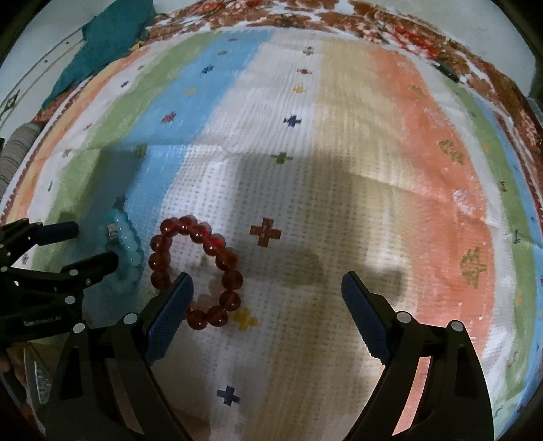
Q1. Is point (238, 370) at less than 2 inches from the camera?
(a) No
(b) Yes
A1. (a)

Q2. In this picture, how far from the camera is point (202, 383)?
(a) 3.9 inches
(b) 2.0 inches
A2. (a)

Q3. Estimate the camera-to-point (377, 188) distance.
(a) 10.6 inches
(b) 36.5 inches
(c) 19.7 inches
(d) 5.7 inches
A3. (d)

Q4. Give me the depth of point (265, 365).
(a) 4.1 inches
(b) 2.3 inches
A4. (a)

